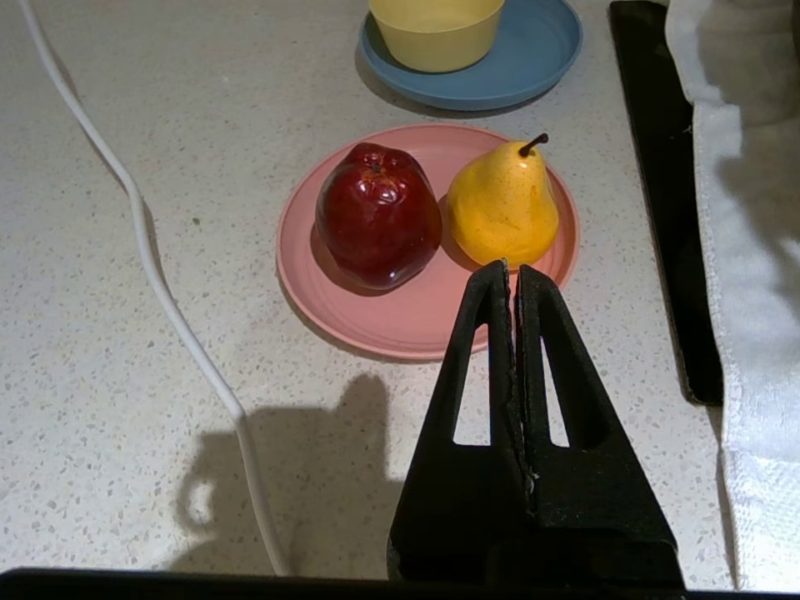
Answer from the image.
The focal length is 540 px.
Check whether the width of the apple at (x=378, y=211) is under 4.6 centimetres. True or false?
False.

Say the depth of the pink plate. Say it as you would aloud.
Thirty-five centimetres.

